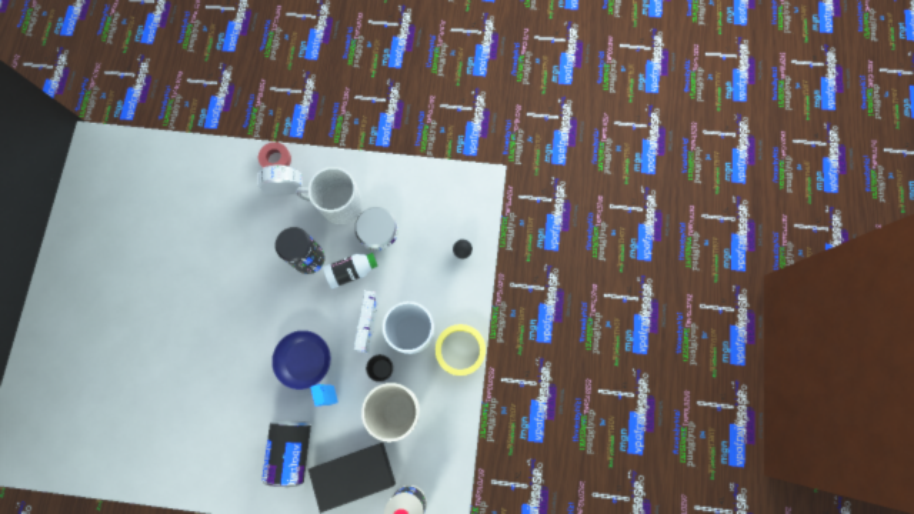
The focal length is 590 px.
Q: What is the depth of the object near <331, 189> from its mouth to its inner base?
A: 0.088 m.
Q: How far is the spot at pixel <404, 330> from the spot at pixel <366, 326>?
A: 0.087 m.
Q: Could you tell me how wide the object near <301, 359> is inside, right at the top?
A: 0.109 m.
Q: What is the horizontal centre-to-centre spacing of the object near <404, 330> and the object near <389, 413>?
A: 0.150 m.
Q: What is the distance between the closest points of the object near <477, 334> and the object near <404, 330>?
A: 0.010 m.
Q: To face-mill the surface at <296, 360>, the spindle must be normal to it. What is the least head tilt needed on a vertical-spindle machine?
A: 0°.
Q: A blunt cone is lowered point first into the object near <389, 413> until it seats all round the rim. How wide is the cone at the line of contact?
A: 0.089 m.
